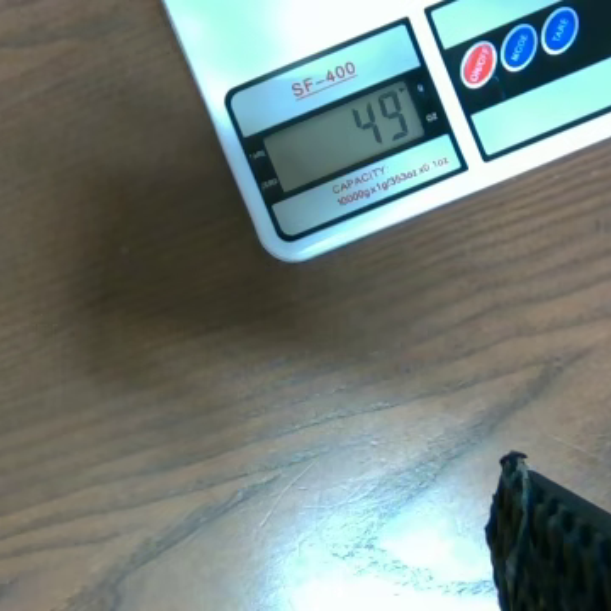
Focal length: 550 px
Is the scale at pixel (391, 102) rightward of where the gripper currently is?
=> yes
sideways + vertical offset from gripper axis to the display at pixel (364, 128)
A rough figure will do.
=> right: 4 centimeters, then up: 4 centimeters
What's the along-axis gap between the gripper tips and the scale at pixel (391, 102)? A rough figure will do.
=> 12 centimeters
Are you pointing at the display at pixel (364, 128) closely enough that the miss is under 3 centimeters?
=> no
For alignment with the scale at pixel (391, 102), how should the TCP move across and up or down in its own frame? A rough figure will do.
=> right: 5 centimeters, then up: 5 centimeters
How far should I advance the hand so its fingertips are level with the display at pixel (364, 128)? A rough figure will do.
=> 12 centimeters
